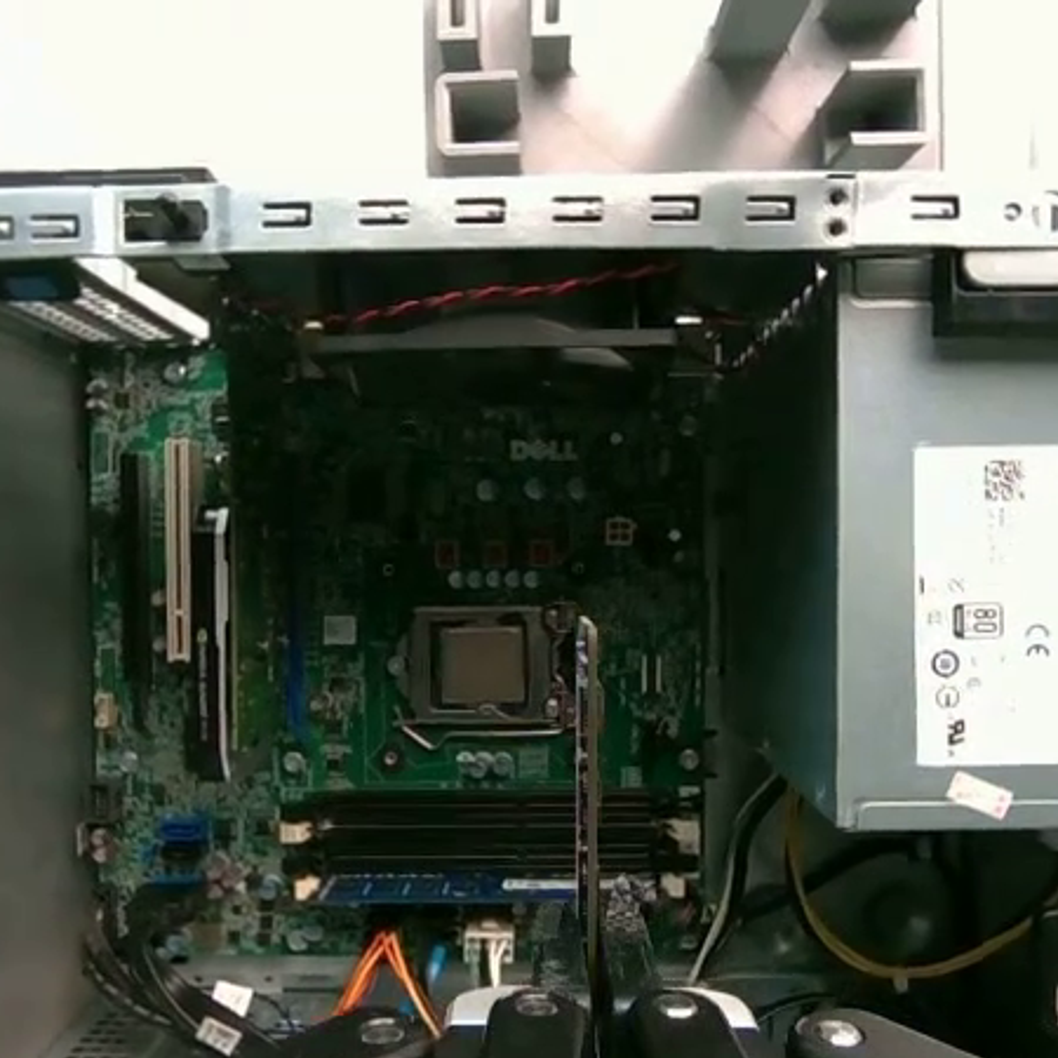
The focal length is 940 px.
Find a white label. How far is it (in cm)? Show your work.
Location: (998, 511)
Edge pixels: (1002, 447), (1002, 765)
Span in the image = 765 - 447 = 318 px
Actual span ~ 7.7 cm
Depth = focal length * actual span / span in the image = 940 * 7.7 / 318 = 22.8 cm
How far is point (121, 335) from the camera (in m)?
0.346
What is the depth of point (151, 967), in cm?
31.7
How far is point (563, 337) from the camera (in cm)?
22.4
